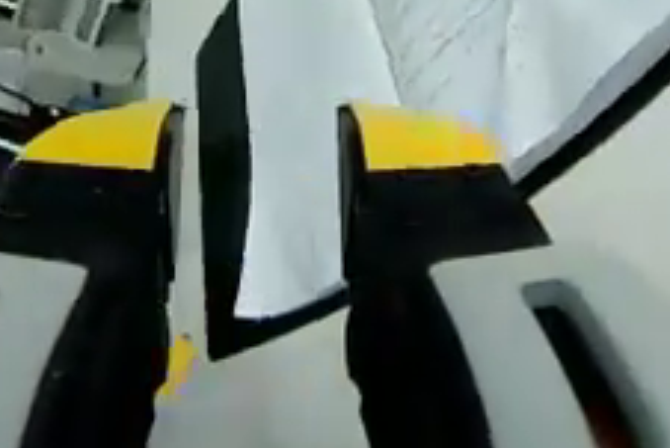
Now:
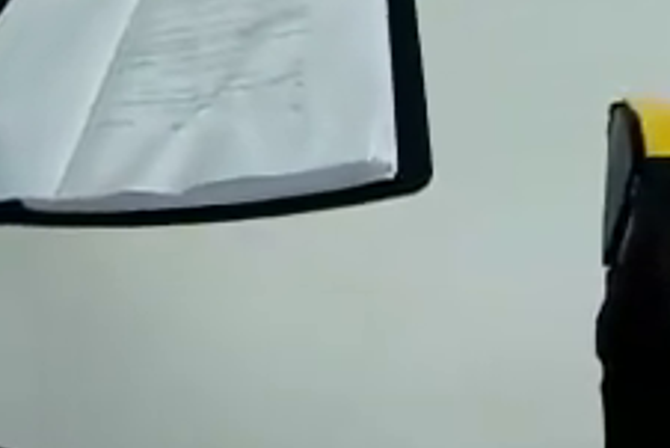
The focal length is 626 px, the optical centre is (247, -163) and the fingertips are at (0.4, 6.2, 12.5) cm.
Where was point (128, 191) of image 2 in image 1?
[505, 162]
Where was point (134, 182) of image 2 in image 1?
[505, 147]
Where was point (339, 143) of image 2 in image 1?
out of view
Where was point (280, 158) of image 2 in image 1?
out of view
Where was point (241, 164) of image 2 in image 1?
[607, 38]
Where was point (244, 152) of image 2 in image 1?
[596, 22]
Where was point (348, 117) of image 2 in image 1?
out of view
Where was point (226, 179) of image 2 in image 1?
[608, 69]
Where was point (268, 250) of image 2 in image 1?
out of view
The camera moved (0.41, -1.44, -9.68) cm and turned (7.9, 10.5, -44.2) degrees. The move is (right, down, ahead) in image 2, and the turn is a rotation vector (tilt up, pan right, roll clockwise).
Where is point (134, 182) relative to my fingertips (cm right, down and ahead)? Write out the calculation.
Match in image 1: (505, 147)
Lens distortion: large, but it mostly cancels out here
Without the rotation = (505, 147) rotated by (-7.9, -10.5, 44.2) degrees = (71, 308)
Disparity in y = 308 − 182 = 126 px
Pixels from centre = 308 − (-163) = 471 px
Depth = (focal length × move down − pixels from centre × move ahead) / disparity = (626 × (-1.44) − 471 × (-9.68)) / 126 = (-901.44 − (-4559.28)) / 126 = 3657.84 / 126 = 29.0 cm
Right of the camera ≈ -5.9 cm
Down from the camera ≈ 18.1 cm
Offset = (right, down, depth) − fingertips = (-5.9, 18.1, 29.0) − (0.4, 6.2, 12.5) = (-6.3, 11.9, 16.5) cm
Between the fingers? no
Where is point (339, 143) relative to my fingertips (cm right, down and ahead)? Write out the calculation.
Match in image 1: out of view, so can't triangulate
Estimated depth ≈ 25.9 cm
Right of the camera ≈ 4.2 cm
Down from the camera ≈ 13.9 cm
Offset = (right, down, depth) − fingertips = (4.2, 13.9, 25.9) − (0.4, 6.2, 12.5) = (3.8, 7.7, 13.4) cm
Between the fingers? no
